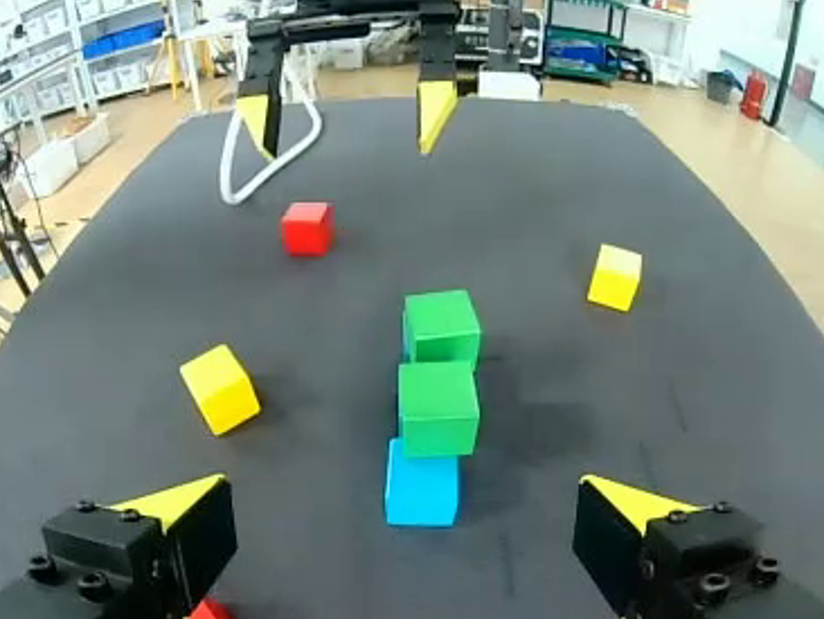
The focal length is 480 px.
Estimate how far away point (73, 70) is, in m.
2.65
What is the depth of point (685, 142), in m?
2.60
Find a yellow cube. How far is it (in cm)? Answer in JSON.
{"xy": [215, 377], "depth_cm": 22.6}
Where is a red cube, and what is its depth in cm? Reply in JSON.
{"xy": [309, 219], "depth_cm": 33.8}
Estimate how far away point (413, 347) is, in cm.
22.0
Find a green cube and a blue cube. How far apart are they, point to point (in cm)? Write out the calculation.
Green cube: at (435, 390), depth ≈ 18.6 cm
Blue cube: at (419, 500), depth ≈ 18.7 cm
Offset across the image ≈ 4.7 cm
Depth offset = 18.7 - 18.6 = 0.1 cm
Straight-line distance = √(offset across the image² + depth offset²) = √(4.7² + 0.1²) = 4.7 cm
